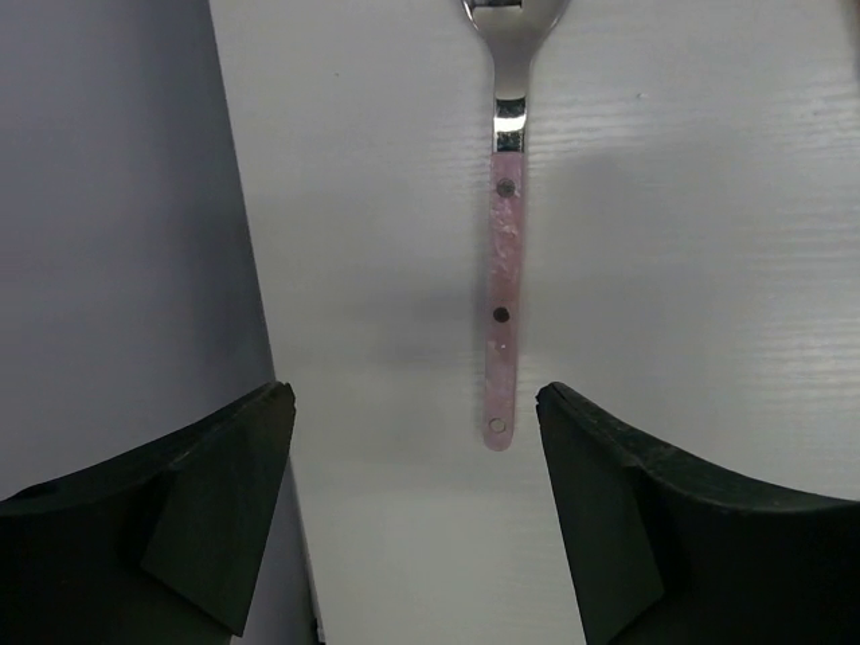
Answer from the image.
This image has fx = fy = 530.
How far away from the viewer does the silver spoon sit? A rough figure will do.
around 18 centimeters
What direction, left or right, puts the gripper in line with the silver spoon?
right
